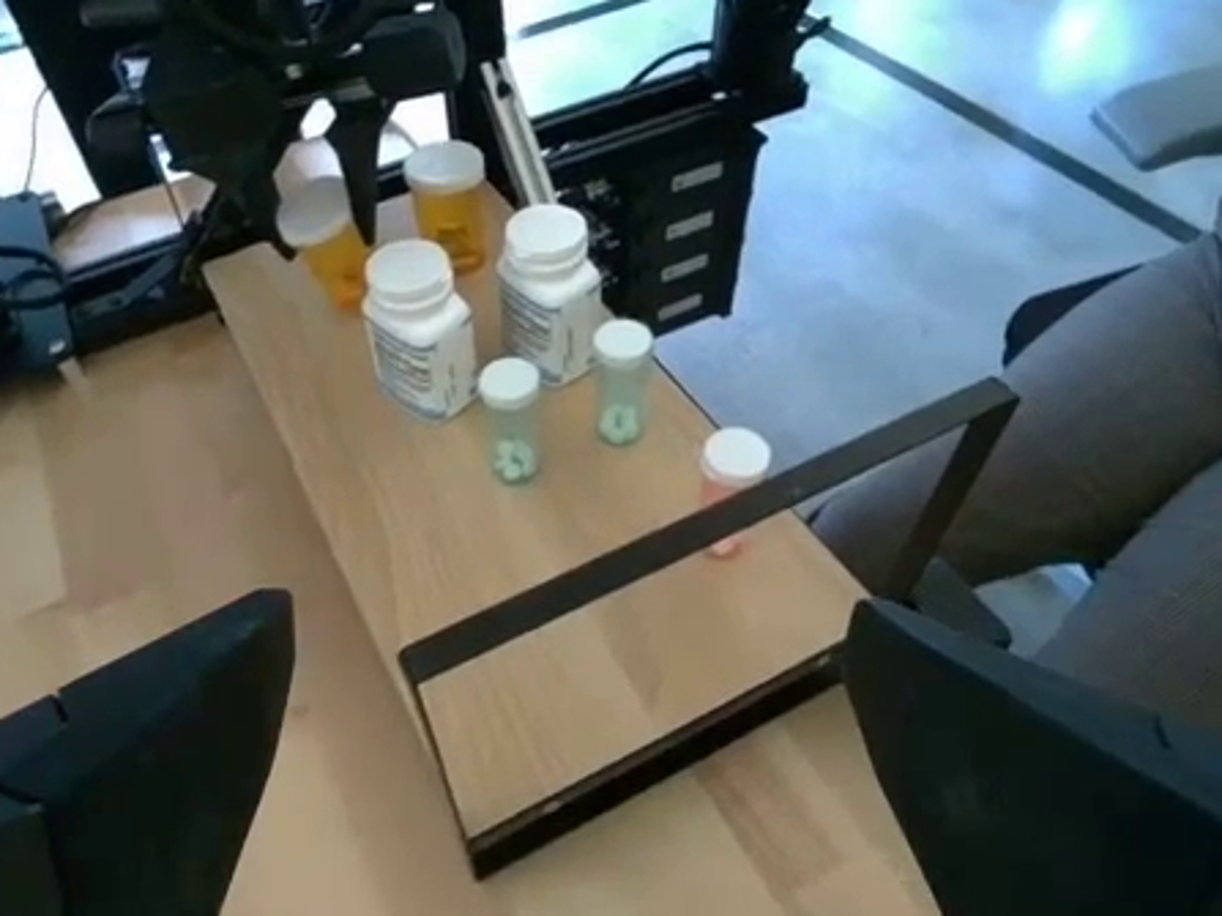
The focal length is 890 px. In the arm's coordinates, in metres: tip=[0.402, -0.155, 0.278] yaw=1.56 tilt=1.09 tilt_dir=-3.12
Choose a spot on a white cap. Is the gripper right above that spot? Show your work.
White cap: at (736, 449)
Where the gripper would land: below the image
Gap right in the image ≈ 0.076 m
Gap up in the image ≈ 0.190 m
Image right, in the arm's axes = (cos(yaw), sin(yaw)) = (cos(1.56), sin(1.56)) = (0.011, 1.000)
Image up, in the arm's axes = (-sin(yaw), cos(yaw)) = (-1.000, 0.011)
Move = gap right · image right + gap up · image up = 0.076 · (0.011, 1.000) + 0.190 · (-1.000, 0.011) = (-0.189, 0.078) m
Goal = tip + move = (0.402, -0.155) + (-0.189, 0.078) = (0.213, -0.077) m
Length of the move = √((-0.189)² + 0.078²) = 0.204 m
Lined up (within 0.02 m)? 0.204 ≥ 0.02, so no
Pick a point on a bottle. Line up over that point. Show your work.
Bottle: at (414, 307)
Where the gripper would land: below the image
Gap right in the image ≈ -0.057 m
Gap up in the image ≈ 0.275 m
Image right, in the arm's axes = (cos(yaw), sin(yaw)) = (cos(1.56), sin(1.56)) = (0.011, 1.000)
Image up, in the arm's axes = (-sin(yaw), cos(yaw)) = (-1.000, 0.011)
Move = gap right · image right + gap up · image up = -0.057 · (0.011, 1.000) + 0.275 · (-1.000, 0.011) = (-0.276, -0.054) m
Goal = tip + move = (0.402, -0.155) + (-0.276, -0.054) = (0.126, -0.209) m
Length of the move = √((-0.276)² + (-0.054)²) = 0.281 m
Lined up before moving (within 0.02 m)? 0.281 ≥ 0.02, so no
